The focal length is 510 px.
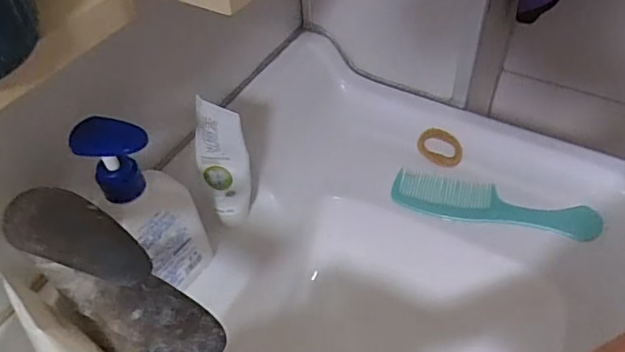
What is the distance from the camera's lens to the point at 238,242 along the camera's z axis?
1.783 feet

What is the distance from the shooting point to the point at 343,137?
61.4 centimetres

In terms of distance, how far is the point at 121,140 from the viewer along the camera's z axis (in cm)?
34.8

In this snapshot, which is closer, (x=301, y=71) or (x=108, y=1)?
(x=108, y=1)

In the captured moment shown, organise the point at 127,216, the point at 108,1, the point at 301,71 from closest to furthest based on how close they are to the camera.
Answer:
the point at 108,1
the point at 127,216
the point at 301,71

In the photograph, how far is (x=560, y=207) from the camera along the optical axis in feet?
1.789

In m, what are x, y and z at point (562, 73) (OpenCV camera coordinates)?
(0.383, -0.157, 0.763)

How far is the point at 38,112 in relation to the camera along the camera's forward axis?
14.80 inches

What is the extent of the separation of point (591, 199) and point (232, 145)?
377 mm

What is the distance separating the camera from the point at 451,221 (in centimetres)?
55.0

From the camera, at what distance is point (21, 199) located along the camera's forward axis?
33.3 centimetres

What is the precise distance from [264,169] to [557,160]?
1.069 ft

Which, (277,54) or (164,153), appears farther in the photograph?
(277,54)

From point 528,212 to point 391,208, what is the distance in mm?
148

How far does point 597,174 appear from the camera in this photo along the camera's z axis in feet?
1.750

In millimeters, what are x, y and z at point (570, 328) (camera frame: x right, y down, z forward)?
(255, 151, 499)

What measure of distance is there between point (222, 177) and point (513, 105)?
0.530 m

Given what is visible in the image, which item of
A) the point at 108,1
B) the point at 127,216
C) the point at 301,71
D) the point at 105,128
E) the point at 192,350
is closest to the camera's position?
the point at 108,1

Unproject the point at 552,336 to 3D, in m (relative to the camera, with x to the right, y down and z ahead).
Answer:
(0.239, 0.160, 0.503)

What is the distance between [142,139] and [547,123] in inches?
26.50

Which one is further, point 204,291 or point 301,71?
point 301,71

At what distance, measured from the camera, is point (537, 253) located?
51.9 cm
